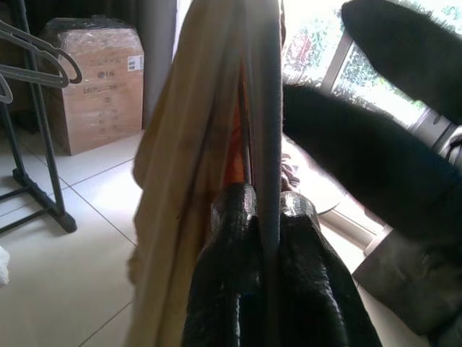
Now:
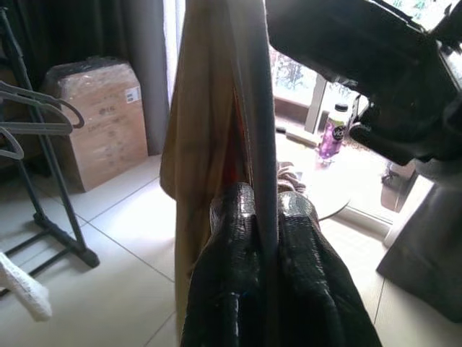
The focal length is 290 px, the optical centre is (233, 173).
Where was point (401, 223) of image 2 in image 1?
[384, 234]
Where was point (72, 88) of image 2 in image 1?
[72, 44]
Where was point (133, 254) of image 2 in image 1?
[113, 225]
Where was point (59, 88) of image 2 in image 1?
[58, 41]
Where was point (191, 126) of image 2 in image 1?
moved
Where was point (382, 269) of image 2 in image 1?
[357, 275]
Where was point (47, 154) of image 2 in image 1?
[36, 107]
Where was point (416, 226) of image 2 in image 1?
[398, 238]
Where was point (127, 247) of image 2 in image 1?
[107, 217]
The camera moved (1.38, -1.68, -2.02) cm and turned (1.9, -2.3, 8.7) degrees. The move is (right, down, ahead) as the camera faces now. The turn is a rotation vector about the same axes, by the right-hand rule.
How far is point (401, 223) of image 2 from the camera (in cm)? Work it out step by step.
Same point in image 1: (384, 234)
Lens distortion: small
With the camera's turn undone = (384, 234) rotated by (-1.9, 2.3, -8.7) degrees = (409, 220)
Parallax in x = 409 − 401 = 8 px, too small to triangulate
Estimated depth ≈ 112.4 cm
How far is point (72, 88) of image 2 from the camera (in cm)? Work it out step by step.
Same point in image 1: (72, 44)
Lens distortion: small
With the camera's turn undone = (72, 44) rotated by (-1.9, 2.3, -8.7) degrees = (73, 82)
Parallax in y = 82 − 88 = -6 px, too small to triangulate
Estimated depth ≈ 114.4 cm
